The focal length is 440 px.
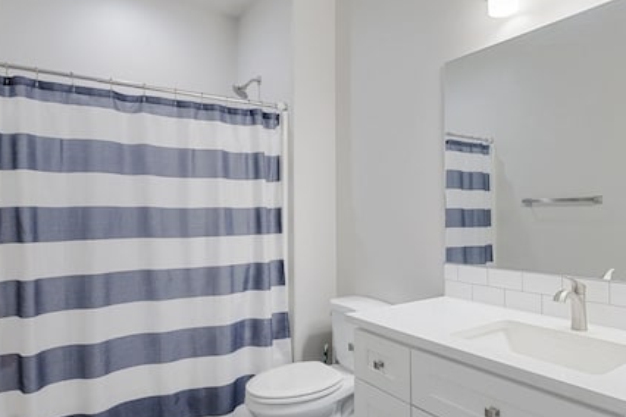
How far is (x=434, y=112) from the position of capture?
199 cm

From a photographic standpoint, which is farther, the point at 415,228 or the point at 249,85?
the point at 249,85

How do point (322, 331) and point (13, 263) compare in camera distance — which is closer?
point (13, 263)

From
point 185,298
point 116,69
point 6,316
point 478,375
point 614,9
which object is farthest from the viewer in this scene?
point 116,69

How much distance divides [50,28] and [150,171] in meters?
1.25

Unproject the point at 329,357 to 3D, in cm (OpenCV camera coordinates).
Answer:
(11, 89, 257)

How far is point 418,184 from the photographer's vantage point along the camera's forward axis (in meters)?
2.06

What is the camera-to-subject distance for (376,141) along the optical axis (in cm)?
232

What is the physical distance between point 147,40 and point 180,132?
109 cm

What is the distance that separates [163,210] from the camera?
2247mm

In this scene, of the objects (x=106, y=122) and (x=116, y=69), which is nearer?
(x=106, y=122)

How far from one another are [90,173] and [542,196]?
6.37 ft

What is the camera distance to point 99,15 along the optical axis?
113 inches

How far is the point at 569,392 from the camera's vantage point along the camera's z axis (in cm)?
91

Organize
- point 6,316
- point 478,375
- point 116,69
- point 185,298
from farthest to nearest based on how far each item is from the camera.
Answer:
point 116,69 → point 185,298 → point 6,316 → point 478,375

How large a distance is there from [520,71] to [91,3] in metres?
2.57

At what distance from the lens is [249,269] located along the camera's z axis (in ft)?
8.04

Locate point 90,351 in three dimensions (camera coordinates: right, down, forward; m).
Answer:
(-1.01, 0.66, 2.05)

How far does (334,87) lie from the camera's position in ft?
8.79

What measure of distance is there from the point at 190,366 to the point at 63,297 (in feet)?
2.24

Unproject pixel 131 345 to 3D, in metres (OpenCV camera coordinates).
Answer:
(-0.87, 0.67, 2.15)

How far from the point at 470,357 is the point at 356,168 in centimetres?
149

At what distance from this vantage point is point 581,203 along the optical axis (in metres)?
1.46
